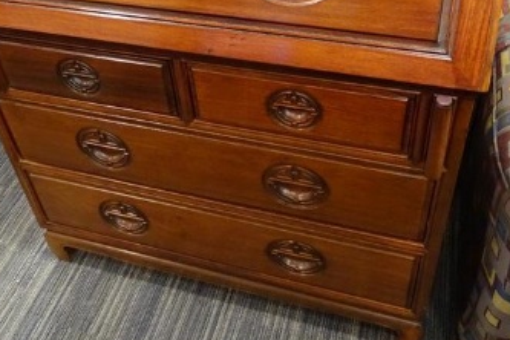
So how long's the long bottom drawer seen at column 227, row 242? Tell me briefly.
Answer:
around 0.73 meters
Which has the larger depth value, the long bottom drawer seen at column 227, row 242 or the small top drawer seen at column 310, row 107? Answer in a sentence.
Answer:
My answer is the long bottom drawer.
I want to know how far the long bottom drawer seen at column 227, row 242 is from the small top drawer seen at column 310, row 107. Tell me briefly.
Answer:
Best guess: 0.43 meters.
